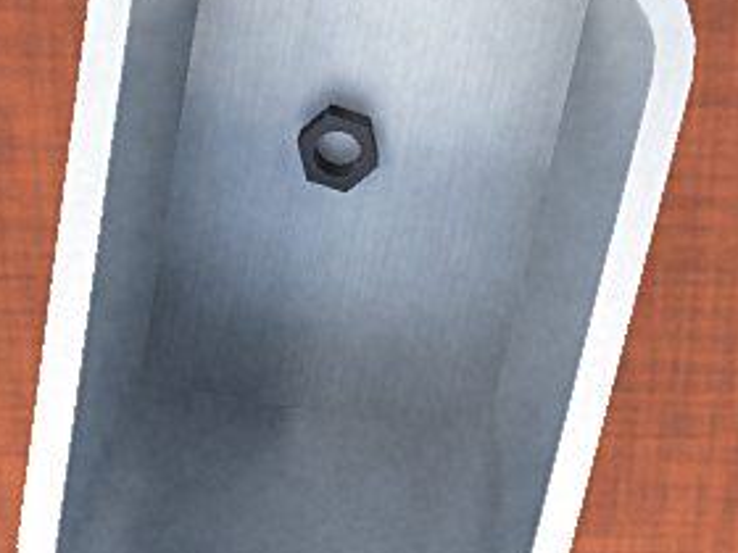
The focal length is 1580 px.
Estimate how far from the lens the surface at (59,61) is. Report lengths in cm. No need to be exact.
29 centimetres

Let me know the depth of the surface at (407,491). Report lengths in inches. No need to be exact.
11 inches

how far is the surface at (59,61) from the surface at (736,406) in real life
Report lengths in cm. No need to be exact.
14 centimetres

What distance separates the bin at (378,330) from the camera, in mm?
299 millimetres

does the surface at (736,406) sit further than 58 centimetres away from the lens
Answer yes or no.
No

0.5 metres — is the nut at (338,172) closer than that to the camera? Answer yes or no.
Yes

